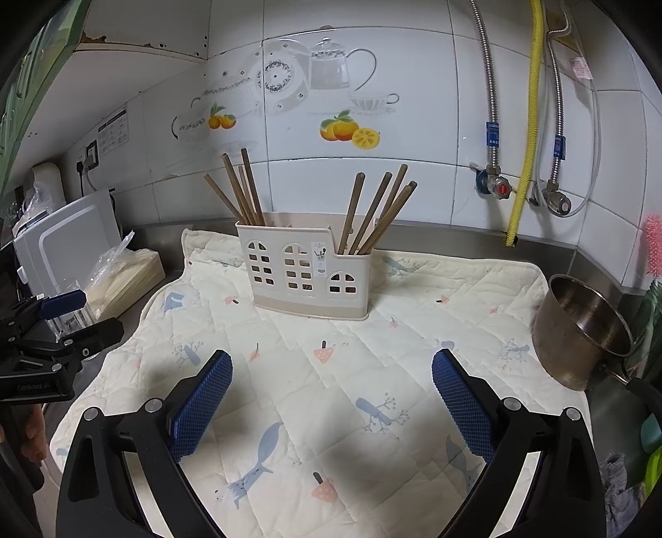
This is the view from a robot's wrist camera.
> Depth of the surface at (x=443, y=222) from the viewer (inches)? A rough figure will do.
16
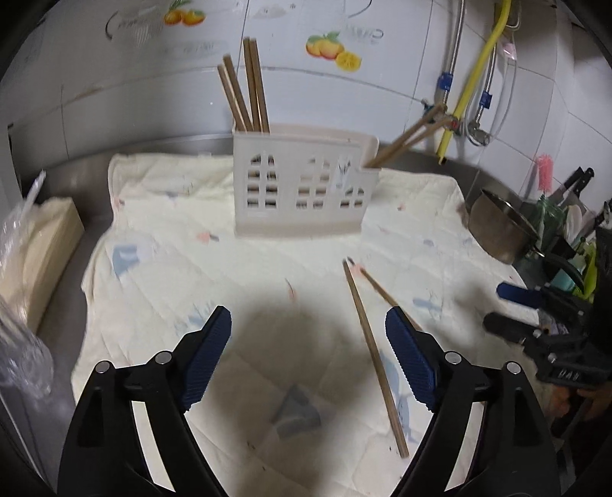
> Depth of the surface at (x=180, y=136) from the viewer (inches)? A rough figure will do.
12
